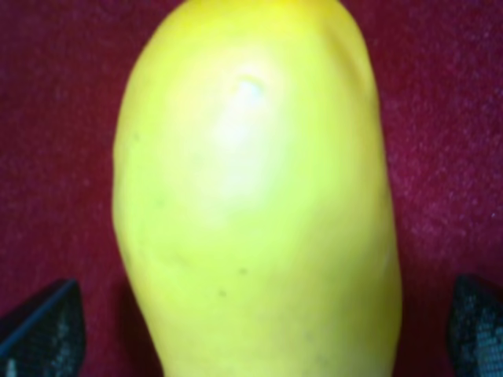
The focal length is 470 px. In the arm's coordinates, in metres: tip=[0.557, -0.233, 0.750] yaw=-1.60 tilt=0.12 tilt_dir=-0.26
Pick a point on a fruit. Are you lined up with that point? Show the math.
Fruit: pixel (254, 221)
Where the gripper would land: (267, 313)
Gap right in the image ≈ -0.005 m
Gap up in the image ≈ 0.033 m
Image right, in the arm's axes = (cos(yaw), sin(yaw)) = (cos(-1.60), sin(-1.60)) = (-0.029, -1.000)
Image up, in the arm's axes = (-sin(yaw), cos(yaw)) = (1.000, -0.029)
Move = gap right · image right + gap up · image up = -0.005 · (-0.029, -1.000) + 0.033 · (1.000, -0.029) = (0.033, 0.004) m
New position = tip + move = (0.557, -0.233) + (0.033, 0.004) = (0.590, -0.229) m
Length of the move = √(0.033² + 0.004²) = 0.033 m
Lined up (within 0.02 m)? 0.033 ≥ 0.02, so no
